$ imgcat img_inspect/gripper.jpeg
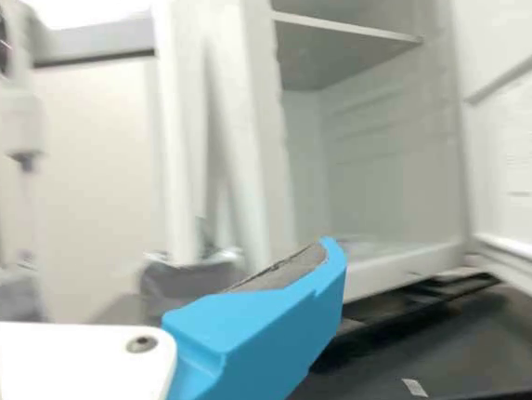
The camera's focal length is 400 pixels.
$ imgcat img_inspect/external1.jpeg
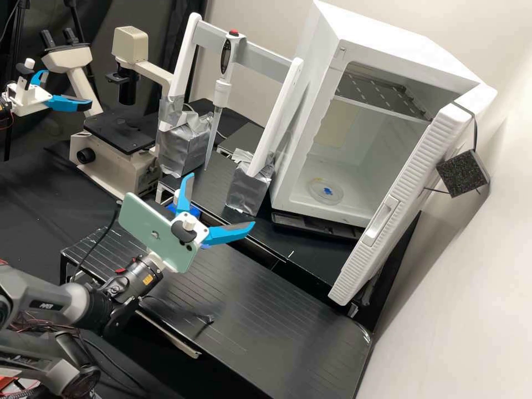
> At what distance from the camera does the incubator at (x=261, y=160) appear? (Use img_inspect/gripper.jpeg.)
Around 39.0 cm.
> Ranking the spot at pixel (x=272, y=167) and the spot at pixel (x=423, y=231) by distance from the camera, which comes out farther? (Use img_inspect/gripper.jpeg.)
The spot at pixel (x=423, y=231).
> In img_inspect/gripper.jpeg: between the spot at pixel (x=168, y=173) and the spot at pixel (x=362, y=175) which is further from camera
The spot at pixel (x=362, y=175).
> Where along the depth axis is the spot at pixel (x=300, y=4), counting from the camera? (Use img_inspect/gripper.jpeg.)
Around 56.4 cm.
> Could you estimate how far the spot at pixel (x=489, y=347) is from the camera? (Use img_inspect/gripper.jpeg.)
Around 37.5 cm.
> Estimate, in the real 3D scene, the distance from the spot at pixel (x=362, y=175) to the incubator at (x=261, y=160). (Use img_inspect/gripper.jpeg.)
Around 34.4 cm.
